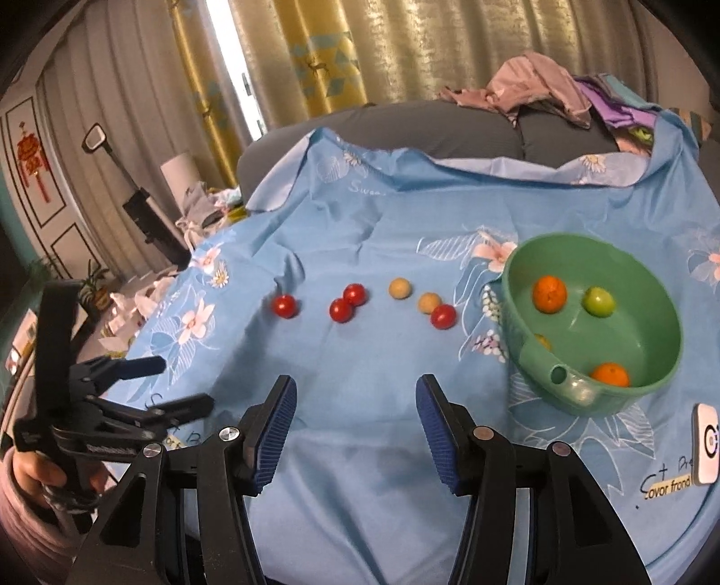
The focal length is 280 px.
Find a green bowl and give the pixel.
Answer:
(648, 383)

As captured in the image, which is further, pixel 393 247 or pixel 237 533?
pixel 393 247

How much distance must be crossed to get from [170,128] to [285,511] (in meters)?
1.538

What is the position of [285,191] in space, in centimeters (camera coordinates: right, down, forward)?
(-19.1, -30.7, 66.4)

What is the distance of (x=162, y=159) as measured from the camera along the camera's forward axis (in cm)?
101.0

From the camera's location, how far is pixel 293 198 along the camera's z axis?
643 mm

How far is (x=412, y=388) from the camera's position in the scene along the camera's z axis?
25.1 centimetres

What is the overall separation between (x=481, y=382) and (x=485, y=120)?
59.0 centimetres

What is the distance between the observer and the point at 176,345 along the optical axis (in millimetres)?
368

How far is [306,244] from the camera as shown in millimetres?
449

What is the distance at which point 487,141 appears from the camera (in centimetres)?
49.0

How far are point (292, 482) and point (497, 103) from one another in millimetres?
760

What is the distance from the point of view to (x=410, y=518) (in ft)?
0.532

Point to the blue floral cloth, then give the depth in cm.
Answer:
(360, 360), 29.0 cm

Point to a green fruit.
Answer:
(599, 302)

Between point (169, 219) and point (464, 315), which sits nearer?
point (464, 315)

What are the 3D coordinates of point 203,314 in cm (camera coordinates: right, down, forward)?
(-25.8, 1.0, 40.8)

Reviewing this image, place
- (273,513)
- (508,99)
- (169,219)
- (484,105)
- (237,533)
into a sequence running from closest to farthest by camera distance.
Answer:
(237,533) < (273,513) < (508,99) < (484,105) < (169,219)

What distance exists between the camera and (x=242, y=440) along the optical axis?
0.237 ft

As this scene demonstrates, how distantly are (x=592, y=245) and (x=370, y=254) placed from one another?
30.1cm
